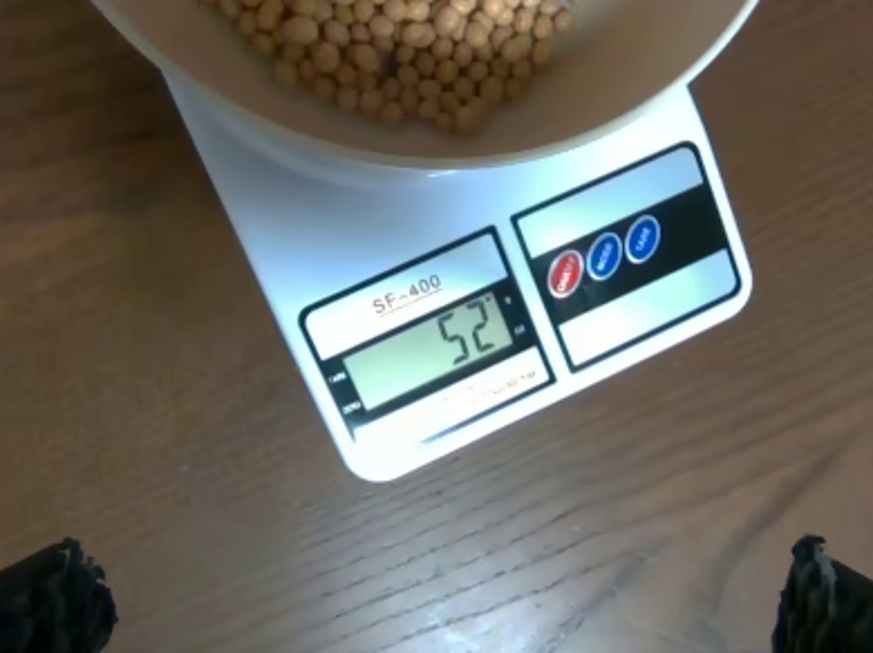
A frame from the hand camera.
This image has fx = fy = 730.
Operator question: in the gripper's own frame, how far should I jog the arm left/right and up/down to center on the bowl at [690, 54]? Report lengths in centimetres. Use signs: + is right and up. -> 5.3, 5.9
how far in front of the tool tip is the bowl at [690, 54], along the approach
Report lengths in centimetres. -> 9.8
